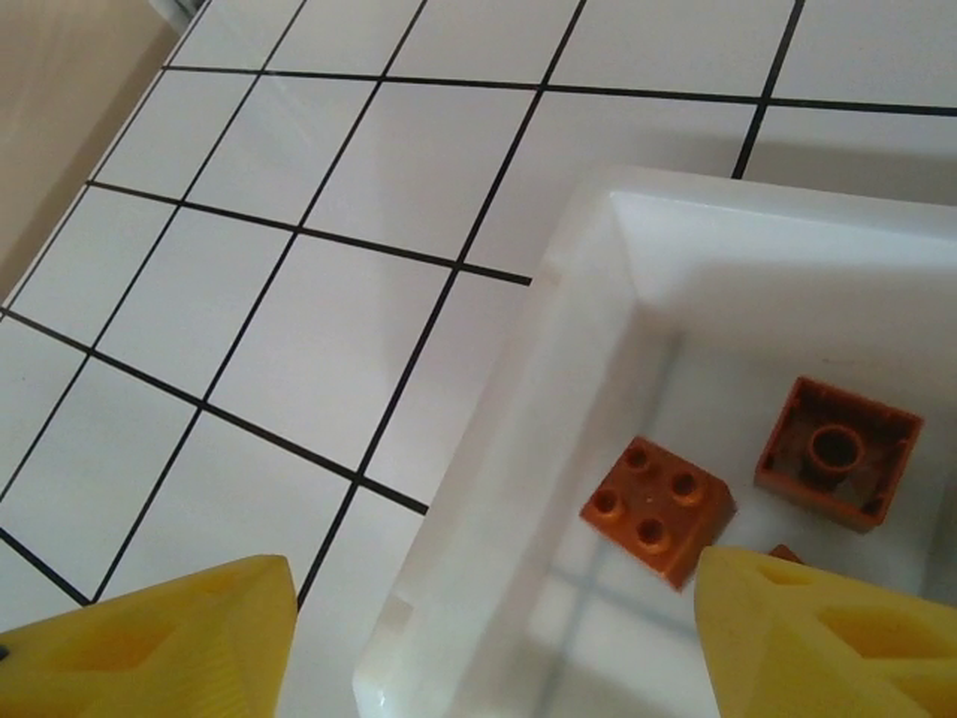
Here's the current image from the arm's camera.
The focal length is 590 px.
**Question:** Left of the end effector or right of it, where's the orange-brown lego at (655, 504)?
**Answer:** Right

**Question:** how far forward along the approach axis is the orange-brown lego at (655, 504) relative to the finger tips
In inches, please.
**Answer:** Around 2.7 in

